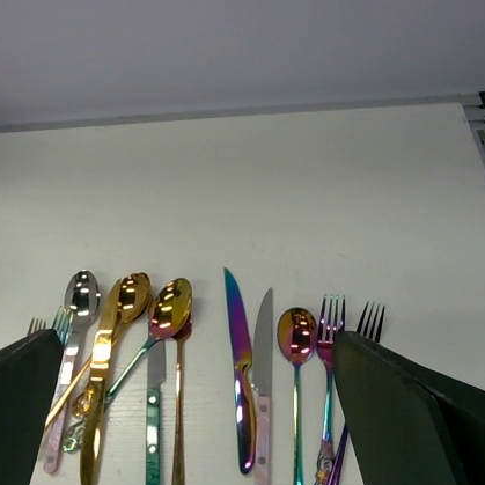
**Should a gripper that must stay clear of the blue-purple knife located at (239, 370) avoid moving right from the gold spoon located at (133, 298), as seen by the camera?**
Yes.

**If a cursor moved straight across the picture from right to left, would it pass the gold spoon located at (133, 298) before the blue-purple knife located at (239, 370)?**
No.

